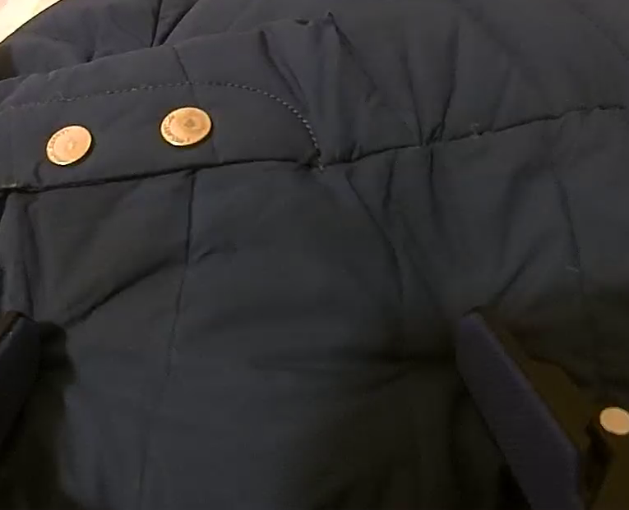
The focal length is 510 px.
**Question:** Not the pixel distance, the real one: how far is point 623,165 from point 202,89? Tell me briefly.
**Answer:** The Euclidean distance from point 623,165 to point 202,89 measures 12.0 cm.

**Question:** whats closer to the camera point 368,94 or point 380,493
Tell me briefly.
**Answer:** Of point 380,493 and point 368,94, the one nearer the lens is point 380,493.

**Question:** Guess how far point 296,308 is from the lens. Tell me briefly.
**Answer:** The distance between the lens and point 296,308 is 10.9 cm.

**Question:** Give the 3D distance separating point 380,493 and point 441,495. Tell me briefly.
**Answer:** The direct distance between point 380,493 and point 441,495 works out to 1.3 cm.

